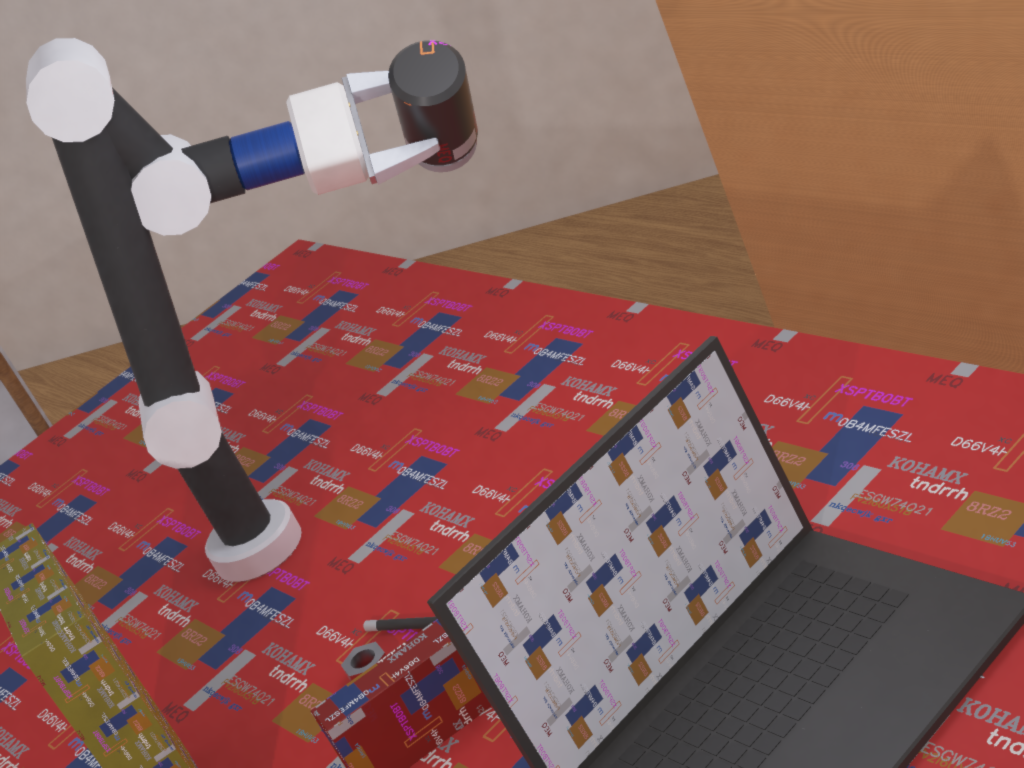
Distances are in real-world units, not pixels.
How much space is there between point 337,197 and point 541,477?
2879 mm

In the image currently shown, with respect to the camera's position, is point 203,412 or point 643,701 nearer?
point 643,701

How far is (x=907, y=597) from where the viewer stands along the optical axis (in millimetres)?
1347

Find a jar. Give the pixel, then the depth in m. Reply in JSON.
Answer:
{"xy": [435, 102], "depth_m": 1.571}

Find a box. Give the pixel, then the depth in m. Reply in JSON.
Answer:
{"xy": [402, 704], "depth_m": 1.405}

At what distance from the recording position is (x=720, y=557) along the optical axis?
1.399 meters

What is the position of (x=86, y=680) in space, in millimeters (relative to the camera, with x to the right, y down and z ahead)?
(-326, 227, 1283)

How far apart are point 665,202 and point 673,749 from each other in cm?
305.9

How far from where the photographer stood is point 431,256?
14.881 ft

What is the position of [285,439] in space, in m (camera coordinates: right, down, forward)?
(-0.268, 0.066, 1.986)

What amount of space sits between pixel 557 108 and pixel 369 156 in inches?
105.45

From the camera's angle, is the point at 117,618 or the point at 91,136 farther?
the point at 117,618

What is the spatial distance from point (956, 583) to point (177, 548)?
2.970 feet

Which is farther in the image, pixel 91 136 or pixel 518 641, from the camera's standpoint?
pixel 91 136

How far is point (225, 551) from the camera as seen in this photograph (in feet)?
5.779

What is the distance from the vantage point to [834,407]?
161.7 centimetres

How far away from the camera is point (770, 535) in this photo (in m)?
1.432

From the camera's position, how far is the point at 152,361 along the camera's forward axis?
1647 mm

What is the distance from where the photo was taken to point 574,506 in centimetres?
130.4
